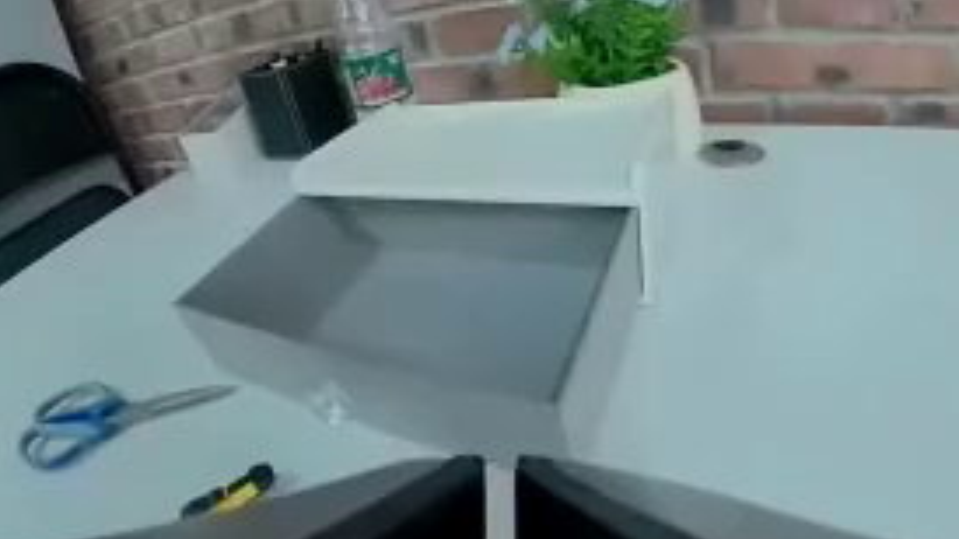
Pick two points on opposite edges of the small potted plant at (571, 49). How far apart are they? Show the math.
True span ~ 13.8 cm
Opposite edges: (502, 49), (673, 49)
Span in the image = 673 - 502 = 171 px
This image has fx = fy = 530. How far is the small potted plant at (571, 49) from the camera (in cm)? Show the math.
Distance from the camera = focal length * true span / span in the image = 530 * 13.8 / 171 = 42.8 cm
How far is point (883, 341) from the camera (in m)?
0.226
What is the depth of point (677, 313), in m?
0.279
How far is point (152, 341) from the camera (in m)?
0.341
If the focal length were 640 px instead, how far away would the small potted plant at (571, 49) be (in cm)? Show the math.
Distance from the camera = focal length * true span / span in the image = 640 * 13.8 / 171 = 51.6 cm
